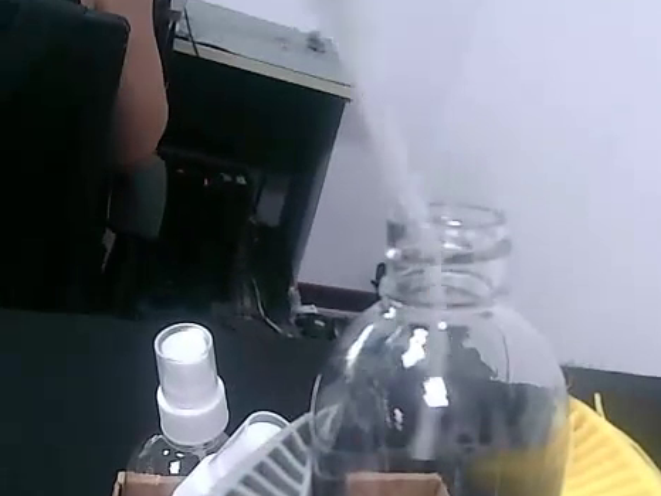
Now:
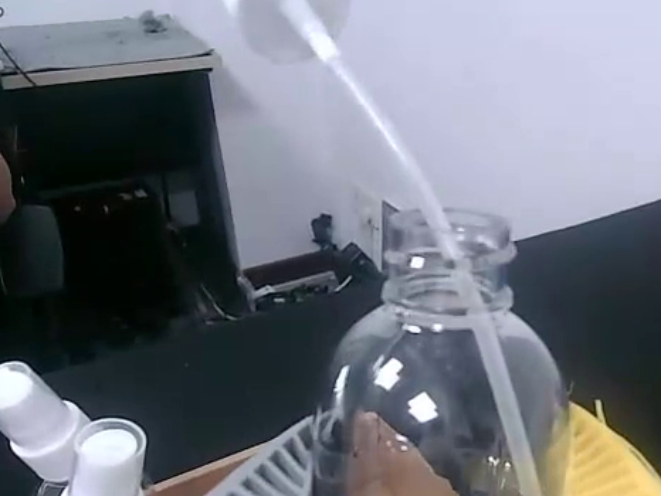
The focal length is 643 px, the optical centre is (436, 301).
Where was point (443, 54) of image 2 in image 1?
[564, 169]
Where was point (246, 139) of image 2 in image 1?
[352, 170]
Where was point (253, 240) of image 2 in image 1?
[318, 261]
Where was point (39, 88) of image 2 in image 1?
[199, 59]
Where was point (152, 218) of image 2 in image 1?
[242, 207]
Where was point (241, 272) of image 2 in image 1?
[295, 284]
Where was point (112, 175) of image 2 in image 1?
[223, 155]
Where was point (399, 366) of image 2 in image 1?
moved
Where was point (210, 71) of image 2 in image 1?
[348, 101]
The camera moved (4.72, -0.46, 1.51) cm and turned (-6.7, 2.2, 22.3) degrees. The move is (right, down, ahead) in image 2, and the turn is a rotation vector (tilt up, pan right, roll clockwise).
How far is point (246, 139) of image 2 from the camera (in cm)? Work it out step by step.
In image 1: (352, 170)
Lens distortion: small
With the camera's turn undone = (352, 170) rotated by (6.7, -2.2, -22.3) degrees = (265, 139)
Shift in x = 265 - 246 = 19 px
Pixels from centre = 265 - 436 = -171 px
Depth = (focal length · move right - pixels from centre · move ahead) / shift = (643 · 4.72 - (-171) · 1.51) / 19 = (3034.96 - (-258.21)) / 19 = 3293.17 / 19 = 173.3 cm
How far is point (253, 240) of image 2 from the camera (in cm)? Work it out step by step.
In image 1: (318, 261)
Lens distortion: small
With the camera's turn undone = (318, 261) rotated by (6.7, -2.2, -22.3) degrees = (270, 240)
Shift in x = 270 - 253 = 17 px
Pixels from centre = 270 - 436 = -166 px
Depth = (focal length · move right - pixels from centre · move ahead) / shift = (643 · 4.72 - (-166) · 1.51) / 17 = (3034.96 - (-250.66)) / 17 = 3285.62 / 17 = 193.3 cm
